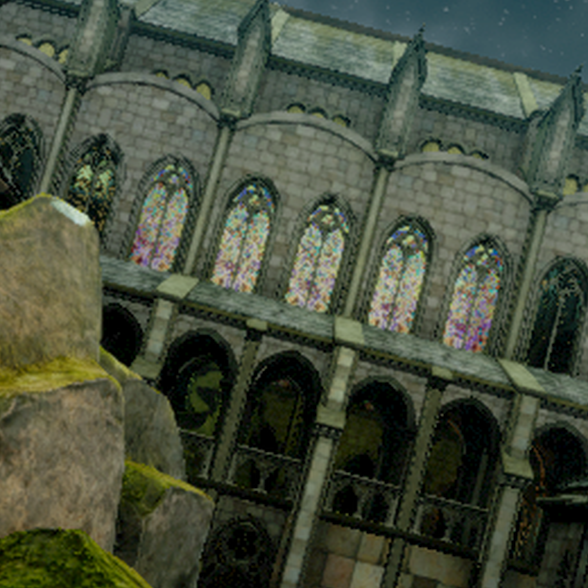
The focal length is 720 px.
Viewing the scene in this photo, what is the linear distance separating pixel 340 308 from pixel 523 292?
21.9 feet

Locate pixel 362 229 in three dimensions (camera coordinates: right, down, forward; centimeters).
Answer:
(242, -207, 2807)

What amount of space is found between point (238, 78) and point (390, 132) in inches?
237

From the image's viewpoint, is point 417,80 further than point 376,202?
Yes

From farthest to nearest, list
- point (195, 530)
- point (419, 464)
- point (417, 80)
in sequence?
point (417, 80) > point (419, 464) > point (195, 530)

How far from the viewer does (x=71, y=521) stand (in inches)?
201

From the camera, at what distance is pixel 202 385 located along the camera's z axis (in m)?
40.1

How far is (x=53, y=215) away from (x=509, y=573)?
66.2 ft

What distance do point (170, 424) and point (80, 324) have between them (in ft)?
7.34

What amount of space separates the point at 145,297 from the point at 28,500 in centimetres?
1936

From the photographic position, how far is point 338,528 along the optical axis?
2199 cm

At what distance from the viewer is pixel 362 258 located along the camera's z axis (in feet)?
90.5

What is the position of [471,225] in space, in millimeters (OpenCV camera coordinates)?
(6488, -2224, 28852)

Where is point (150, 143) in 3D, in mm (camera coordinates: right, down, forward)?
(-5492, -5308, 28720)

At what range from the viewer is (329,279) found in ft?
135

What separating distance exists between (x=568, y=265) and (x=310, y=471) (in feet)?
44.2

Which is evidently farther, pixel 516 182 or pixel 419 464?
pixel 516 182

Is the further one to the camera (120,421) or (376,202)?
(376,202)

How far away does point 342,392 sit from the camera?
908 inches

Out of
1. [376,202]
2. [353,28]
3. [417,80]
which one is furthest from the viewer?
[353,28]

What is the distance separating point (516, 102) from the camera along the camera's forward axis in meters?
36.6

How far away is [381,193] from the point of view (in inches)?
1117

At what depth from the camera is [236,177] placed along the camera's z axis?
28.6 metres
